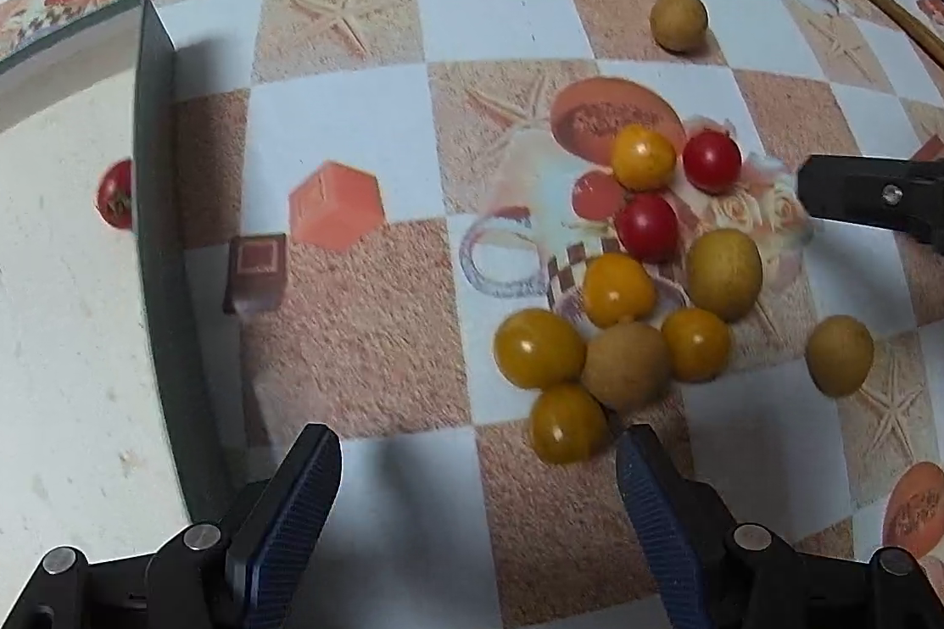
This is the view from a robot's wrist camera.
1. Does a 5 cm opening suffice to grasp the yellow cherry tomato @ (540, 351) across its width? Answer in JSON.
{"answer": true}
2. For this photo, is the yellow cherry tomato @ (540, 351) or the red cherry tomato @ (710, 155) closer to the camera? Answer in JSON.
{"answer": "yellow cherry tomato"}
